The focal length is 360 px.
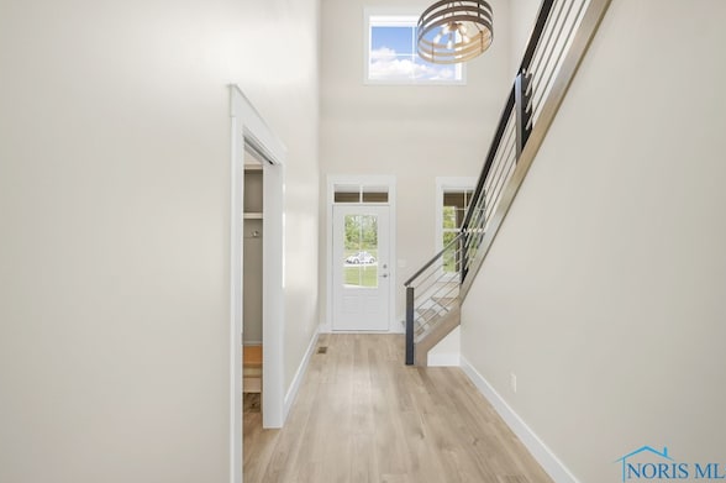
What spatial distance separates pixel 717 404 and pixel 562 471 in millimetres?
1107

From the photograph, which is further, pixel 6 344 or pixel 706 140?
pixel 706 140

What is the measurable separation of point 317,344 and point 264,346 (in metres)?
2.47

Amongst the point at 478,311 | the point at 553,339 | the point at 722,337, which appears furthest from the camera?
the point at 478,311

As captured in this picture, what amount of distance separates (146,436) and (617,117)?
7.10 feet

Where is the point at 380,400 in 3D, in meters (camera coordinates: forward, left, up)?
(3.19, -0.16, -1.40)

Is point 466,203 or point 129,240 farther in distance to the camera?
point 466,203

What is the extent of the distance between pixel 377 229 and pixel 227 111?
14.1ft

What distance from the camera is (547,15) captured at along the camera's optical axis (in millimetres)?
2387

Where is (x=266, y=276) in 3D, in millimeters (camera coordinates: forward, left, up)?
(2702, 726, -259)

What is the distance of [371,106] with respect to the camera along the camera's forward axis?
231 inches

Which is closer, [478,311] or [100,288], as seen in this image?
[100,288]

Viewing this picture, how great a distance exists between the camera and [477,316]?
11.8ft

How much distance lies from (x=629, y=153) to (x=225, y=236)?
1784 mm

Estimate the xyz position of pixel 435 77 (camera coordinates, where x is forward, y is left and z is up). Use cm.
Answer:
(595, -118, 268)

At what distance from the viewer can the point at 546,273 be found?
7.47 feet

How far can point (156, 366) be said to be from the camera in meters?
1.05

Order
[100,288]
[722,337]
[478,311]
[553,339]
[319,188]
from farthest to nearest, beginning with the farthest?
[319,188]
[478,311]
[553,339]
[722,337]
[100,288]

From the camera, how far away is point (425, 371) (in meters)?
3.97

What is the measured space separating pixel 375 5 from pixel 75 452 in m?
6.69

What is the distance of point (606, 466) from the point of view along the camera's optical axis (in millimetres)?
1705

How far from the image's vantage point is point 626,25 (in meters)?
1.62

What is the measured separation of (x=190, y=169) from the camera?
4.10ft
